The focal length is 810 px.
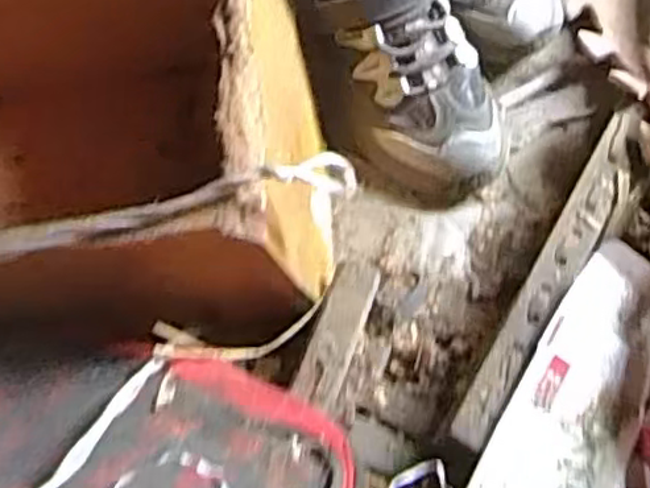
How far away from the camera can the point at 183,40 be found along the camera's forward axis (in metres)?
0.61

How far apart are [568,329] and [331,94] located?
271 millimetres

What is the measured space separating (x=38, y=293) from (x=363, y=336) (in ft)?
0.67

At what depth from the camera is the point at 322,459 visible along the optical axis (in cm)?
39.5

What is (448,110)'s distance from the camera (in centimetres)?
58.6

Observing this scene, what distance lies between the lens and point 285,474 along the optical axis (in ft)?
1.28

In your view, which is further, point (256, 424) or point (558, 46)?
point (558, 46)

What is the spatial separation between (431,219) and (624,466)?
0.23 meters

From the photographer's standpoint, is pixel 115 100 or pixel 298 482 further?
pixel 115 100

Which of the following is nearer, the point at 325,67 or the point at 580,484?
the point at 580,484

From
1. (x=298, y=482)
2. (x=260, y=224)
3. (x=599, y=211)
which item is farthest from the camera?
(x=599, y=211)

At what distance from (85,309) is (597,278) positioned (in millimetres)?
318

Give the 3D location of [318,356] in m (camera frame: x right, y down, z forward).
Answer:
(-0.002, 0.069, 0.516)

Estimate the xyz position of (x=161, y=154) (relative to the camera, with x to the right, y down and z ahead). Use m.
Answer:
(-0.116, -0.066, 0.612)

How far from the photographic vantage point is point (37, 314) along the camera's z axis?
52.3 cm

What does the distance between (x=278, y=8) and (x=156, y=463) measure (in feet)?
0.98

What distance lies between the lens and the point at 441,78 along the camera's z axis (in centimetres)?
59.0

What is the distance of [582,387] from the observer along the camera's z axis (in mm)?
468

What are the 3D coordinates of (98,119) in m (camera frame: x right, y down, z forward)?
(-0.164, -0.094, 0.624)

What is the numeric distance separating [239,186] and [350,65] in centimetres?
24.6

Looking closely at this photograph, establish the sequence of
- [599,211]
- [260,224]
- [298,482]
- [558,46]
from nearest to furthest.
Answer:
[298,482] → [260,224] → [599,211] → [558,46]

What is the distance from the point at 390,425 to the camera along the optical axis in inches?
20.70

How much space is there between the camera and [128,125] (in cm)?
62.0
